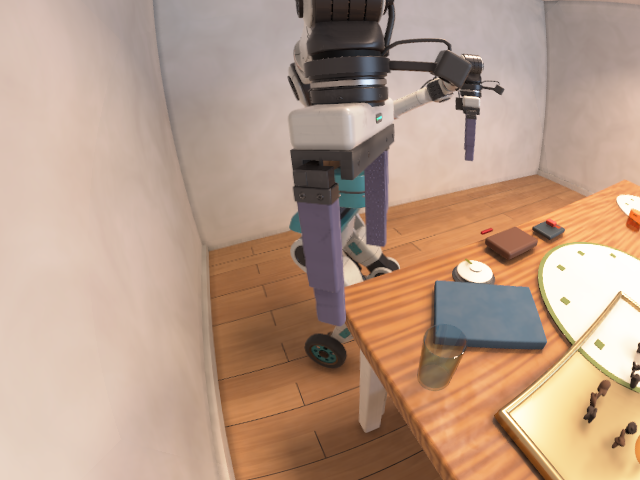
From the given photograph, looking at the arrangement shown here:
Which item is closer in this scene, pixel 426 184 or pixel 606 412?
pixel 606 412

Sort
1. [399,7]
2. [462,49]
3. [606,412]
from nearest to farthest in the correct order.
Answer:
[606,412] → [399,7] → [462,49]

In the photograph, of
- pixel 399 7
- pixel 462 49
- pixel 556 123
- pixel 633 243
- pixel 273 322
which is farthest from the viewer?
pixel 556 123

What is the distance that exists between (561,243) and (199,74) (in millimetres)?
2351

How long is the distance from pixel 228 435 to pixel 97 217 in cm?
103.8

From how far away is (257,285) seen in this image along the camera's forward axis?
6.570 ft

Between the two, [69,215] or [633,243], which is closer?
[69,215]

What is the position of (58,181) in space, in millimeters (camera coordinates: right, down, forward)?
(-548, -123, 438)

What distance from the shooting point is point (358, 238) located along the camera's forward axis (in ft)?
4.158

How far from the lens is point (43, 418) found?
0.756ft

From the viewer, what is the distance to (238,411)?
1.172 metres

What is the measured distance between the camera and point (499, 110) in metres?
2.838

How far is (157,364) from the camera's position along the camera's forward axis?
75.9cm

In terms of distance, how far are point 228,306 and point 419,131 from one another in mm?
2307

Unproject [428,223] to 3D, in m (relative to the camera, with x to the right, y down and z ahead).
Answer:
(0.982, -0.149, 2.545)

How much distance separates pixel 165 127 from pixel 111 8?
1.054m

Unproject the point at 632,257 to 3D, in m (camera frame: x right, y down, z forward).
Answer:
(1.132, 0.063, 0.633)

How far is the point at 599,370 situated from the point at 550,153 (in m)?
4.309

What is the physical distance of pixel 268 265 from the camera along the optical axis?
2.206 meters

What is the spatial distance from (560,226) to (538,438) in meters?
0.838

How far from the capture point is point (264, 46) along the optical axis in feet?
6.104

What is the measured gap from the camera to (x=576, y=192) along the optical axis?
2.952 m
